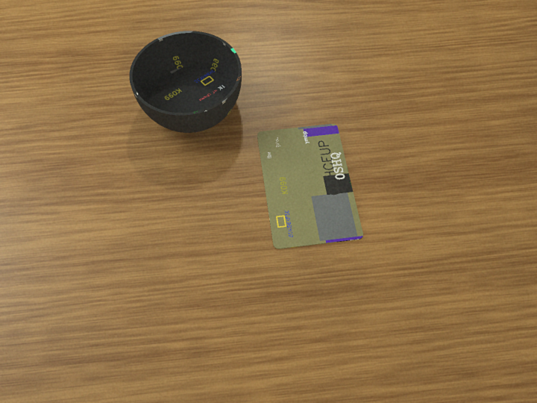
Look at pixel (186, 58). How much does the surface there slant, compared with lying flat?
Around 67 degrees.

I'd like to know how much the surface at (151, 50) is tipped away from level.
Around 87 degrees.

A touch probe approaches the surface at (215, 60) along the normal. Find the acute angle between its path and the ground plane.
Around 20 degrees.

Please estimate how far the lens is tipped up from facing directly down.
Around 30 degrees.

